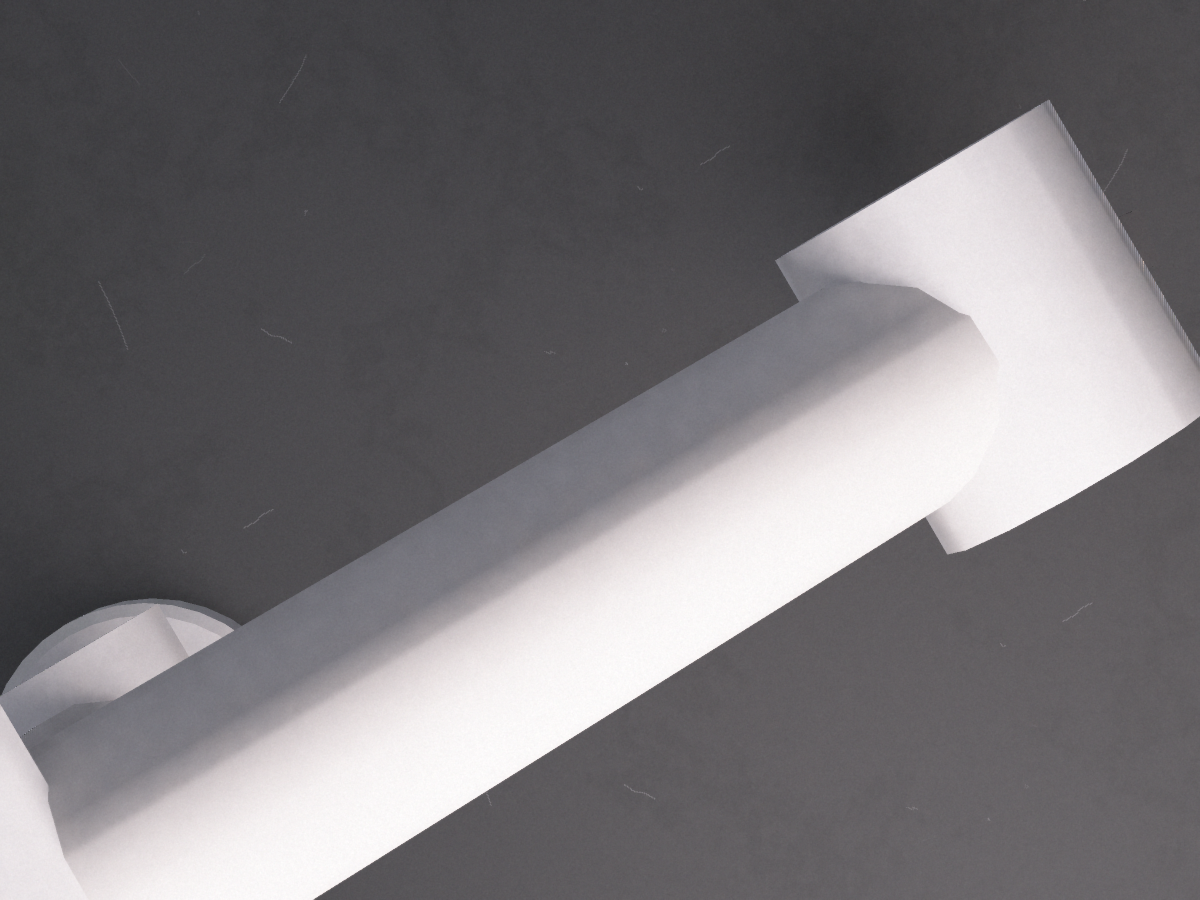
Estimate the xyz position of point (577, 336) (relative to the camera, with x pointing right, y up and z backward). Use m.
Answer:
(-0.008, 0.040, -1.569)

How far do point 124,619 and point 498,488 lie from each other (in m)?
0.456

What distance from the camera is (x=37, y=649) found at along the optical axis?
1539 millimetres

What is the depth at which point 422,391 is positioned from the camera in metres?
1.569

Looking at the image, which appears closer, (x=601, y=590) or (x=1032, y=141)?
(x=601, y=590)

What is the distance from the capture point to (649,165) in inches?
61.70

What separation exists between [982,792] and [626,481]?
0.501m

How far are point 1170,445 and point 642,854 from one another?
0.233 m

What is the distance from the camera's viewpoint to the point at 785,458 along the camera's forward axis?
1117 mm

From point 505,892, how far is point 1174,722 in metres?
0.241

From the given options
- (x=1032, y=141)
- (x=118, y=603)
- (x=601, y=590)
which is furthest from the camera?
(x=118, y=603)

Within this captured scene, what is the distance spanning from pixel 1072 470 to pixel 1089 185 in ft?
0.254

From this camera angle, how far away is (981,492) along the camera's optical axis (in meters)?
1.162

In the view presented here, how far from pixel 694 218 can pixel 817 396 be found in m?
0.446

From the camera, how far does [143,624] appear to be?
4.683ft

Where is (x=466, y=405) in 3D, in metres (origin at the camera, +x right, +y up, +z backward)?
(-0.046, 0.015, -1.569)

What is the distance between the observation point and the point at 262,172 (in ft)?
5.141

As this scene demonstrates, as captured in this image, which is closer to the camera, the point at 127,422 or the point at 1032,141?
the point at 1032,141

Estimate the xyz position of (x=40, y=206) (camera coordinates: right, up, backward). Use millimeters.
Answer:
(-195, 85, -1567)

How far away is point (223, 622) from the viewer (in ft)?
5.061

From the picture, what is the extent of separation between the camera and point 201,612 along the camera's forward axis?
1542mm

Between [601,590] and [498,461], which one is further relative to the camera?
[498,461]

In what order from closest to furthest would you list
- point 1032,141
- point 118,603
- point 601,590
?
point 601,590 → point 1032,141 → point 118,603
